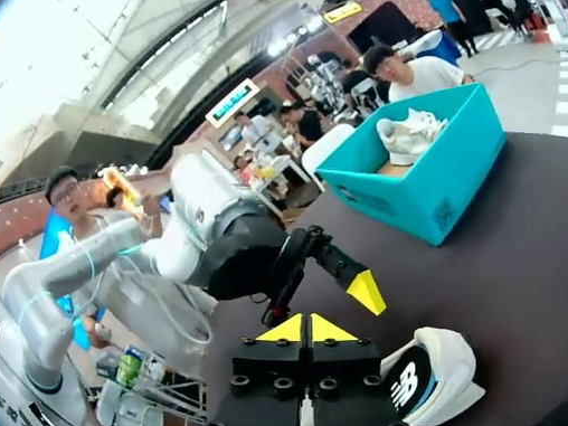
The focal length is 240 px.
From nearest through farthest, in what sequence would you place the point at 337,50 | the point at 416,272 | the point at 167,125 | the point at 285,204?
the point at 416,272 < the point at 285,204 < the point at 337,50 < the point at 167,125

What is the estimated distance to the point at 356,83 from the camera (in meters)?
3.52

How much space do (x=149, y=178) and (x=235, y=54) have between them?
160.98 inches

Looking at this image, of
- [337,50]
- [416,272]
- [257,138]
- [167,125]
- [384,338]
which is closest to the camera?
[384,338]

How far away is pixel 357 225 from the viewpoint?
548 mm

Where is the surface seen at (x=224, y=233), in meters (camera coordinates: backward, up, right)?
(-0.276, -0.023, -0.072)

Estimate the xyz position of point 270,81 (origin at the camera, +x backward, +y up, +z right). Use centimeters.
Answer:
(-588.6, 370.6, -46.9)

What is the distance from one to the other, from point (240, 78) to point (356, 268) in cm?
716.8

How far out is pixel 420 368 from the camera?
0.456 ft

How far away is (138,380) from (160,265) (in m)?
1.86

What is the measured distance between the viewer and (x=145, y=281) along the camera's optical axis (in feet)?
2.58

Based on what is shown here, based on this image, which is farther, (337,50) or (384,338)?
(337,50)

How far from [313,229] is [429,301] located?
20.5cm

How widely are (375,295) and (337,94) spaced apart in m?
4.79

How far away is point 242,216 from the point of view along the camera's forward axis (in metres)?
0.28

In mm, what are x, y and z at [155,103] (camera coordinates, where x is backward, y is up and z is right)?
(-5303, 3038, -3575)

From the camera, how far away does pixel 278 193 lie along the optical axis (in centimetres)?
293.2

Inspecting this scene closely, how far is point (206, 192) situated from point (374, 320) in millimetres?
308

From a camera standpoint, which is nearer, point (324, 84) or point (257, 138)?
point (257, 138)

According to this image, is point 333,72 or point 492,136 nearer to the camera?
point 492,136

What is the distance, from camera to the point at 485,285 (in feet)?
0.67

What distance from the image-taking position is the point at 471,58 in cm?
251.1

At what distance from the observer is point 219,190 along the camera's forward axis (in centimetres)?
29.8
